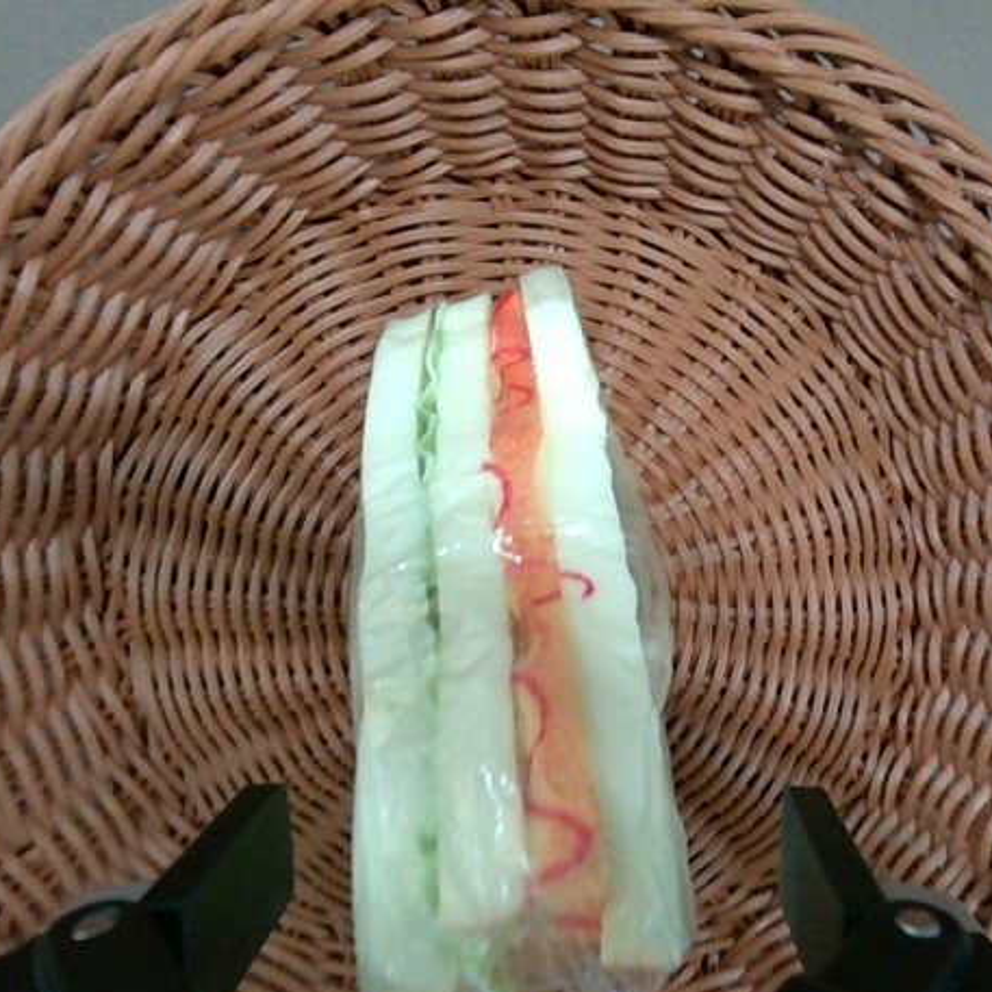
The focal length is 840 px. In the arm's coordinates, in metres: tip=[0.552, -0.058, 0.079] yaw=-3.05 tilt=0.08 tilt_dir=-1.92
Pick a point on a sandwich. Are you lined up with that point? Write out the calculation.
Sandwich: at (515, 652)
Spot straight below the gripper: (542, 801)
Offset right in the image ≈ -0.003 m
Offset up in the image ≈ 0.036 m
Image right, in the arm's axes = (cos(yaw), sin(yaw)) = (cos(-3.05), sin(-3.05)) = (-0.996, -0.091)
Image up, in the arm's axes = (-sin(yaw), cos(yaw)) = (0.091, -0.996)
Move = offset right × image right + offset up × image up = -0.003 × (-0.996, -0.091) + 0.036 × (0.091, -0.996) = (0.006, -0.036) m
Target = tip + move = (0.552, -0.058) + (0.006, -0.036) = (0.558, -0.094) m
Distance to move = √(0.006² + (-0.036)²) = 0.036 m
Lined up (within 0.02 m)? 0.036 ≥ 0.02, so no
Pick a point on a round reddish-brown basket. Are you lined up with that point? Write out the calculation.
Round reddish-brown basket: at (904, 435)
Spot straight below the gripper: (542, 801)
Offset right in the image ≈ 0.094 m
Offset up in the image ≈ 0.071 m
Image right, in the arm's axes = (cos(yaw), sin(yaw)) = (cos(-3.05), sin(-3.05)) = (-0.996, -0.091)
Image up, in the arm's axes = (-sin(yaw), cos(yaw)) = (0.091, -0.996)
Move = offset right × image right + offset up × image up = 0.094 × (-0.996, -0.091) + 0.071 × (0.091, -0.996) = (-0.087, -0.079) m
Target = tip + move = (0.552, -0.058) + (-0.087, -0.079) = (0.465, -0.137) m
Distance to move = √((-0.087)² + (-0.079)²) = 0.118 m
Lined up (within 0.02 m)? 0.118 ≥ 0.02, so no
